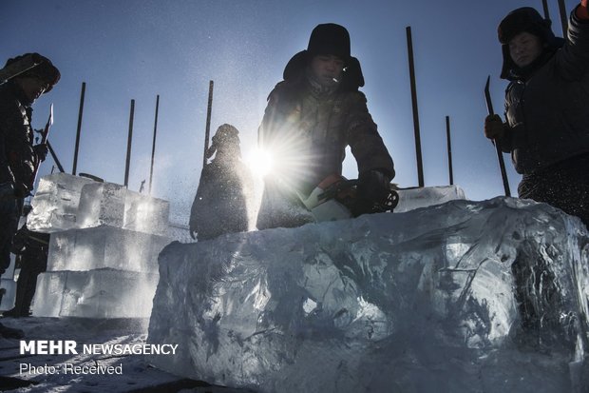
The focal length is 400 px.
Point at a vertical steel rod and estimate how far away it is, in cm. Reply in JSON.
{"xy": [415, 111], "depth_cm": 361.8}
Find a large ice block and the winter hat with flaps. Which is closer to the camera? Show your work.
Large ice block: pixel (94, 294), depth ≈ 261.6 cm
Winter hat with flaps: pixel (328, 46), depth ≈ 180.3 cm
Depths: 180.3 < 261.6
Closer: winter hat with flaps
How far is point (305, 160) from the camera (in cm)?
178.4
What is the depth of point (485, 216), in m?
0.98
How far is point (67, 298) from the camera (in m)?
2.72
